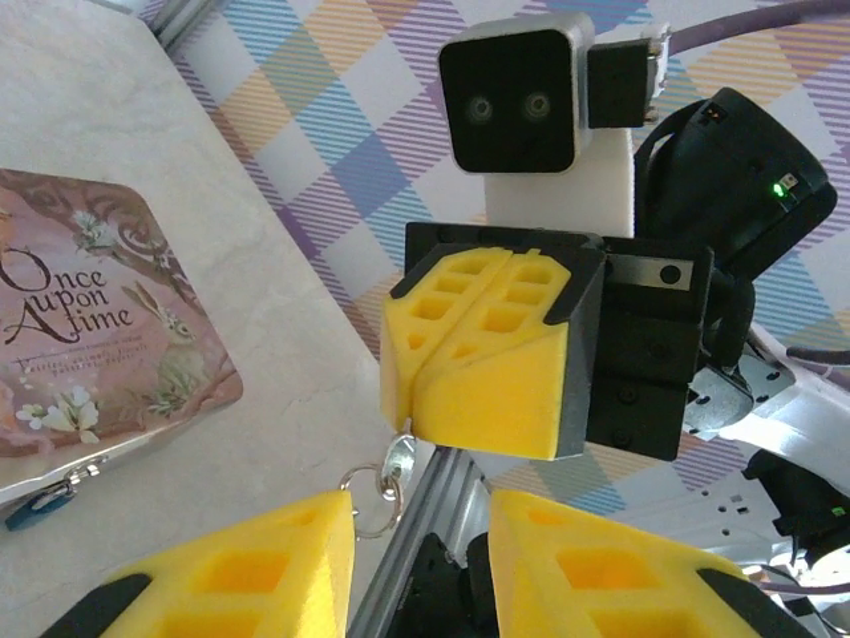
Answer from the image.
Distance from the end of the fingers to the small silver key at (397, 459), please.
19 mm
Distance from the end of the fingers to the pink illustrated rectangular tin at (93, 332), please.
A. 275 mm B. 130 mm C. 584 mm
A
